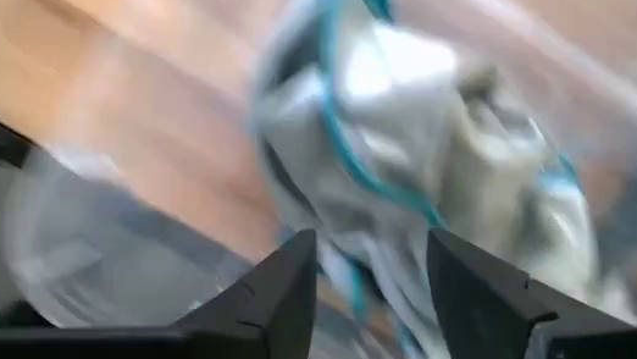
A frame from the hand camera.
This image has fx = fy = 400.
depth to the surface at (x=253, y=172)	27 centimeters
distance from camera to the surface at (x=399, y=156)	16 centimeters
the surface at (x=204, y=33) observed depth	26 centimeters
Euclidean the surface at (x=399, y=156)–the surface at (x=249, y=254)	16 centimeters
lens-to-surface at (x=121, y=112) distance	27 centimeters
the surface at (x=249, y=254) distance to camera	29 centimeters
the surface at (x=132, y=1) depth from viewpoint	26 centimeters
